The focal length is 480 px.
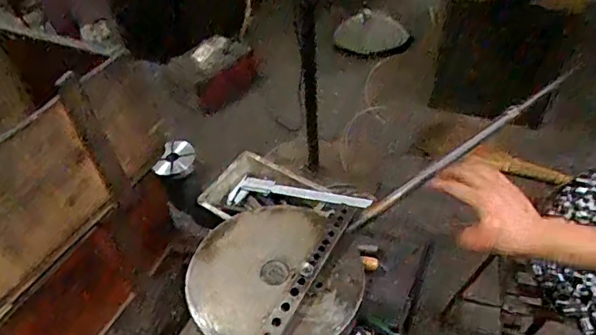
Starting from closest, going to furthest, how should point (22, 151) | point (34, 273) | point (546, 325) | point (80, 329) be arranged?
point (22, 151)
point (34, 273)
point (80, 329)
point (546, 325)

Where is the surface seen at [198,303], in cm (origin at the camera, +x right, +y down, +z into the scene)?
(-10.2, 14.1, 49.3)

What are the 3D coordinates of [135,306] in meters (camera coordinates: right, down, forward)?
(-0.215, 0.185, 0.633)

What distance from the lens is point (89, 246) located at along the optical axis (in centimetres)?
61.0

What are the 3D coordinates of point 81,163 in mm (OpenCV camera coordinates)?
(-224, -4, 493)

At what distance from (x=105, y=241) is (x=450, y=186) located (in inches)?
17.47

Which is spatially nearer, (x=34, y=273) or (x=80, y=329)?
(x=34, y=273)

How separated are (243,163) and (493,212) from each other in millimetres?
399

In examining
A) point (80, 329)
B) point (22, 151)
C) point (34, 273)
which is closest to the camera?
point (22, 151)

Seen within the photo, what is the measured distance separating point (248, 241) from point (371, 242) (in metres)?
0.215

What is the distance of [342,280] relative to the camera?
1.669ft

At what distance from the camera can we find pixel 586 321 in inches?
25.49

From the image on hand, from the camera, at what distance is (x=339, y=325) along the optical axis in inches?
18.55

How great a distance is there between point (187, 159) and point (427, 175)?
0.356 meters

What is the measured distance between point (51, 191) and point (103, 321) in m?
0.223

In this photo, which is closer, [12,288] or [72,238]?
[12,288]

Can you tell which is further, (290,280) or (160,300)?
(160,300)

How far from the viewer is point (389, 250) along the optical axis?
0.704 m

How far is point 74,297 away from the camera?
1.981 ft

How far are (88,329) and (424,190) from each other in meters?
0.460

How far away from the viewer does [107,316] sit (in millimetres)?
615

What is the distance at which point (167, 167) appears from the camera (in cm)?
72.2

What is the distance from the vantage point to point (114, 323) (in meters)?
0.616
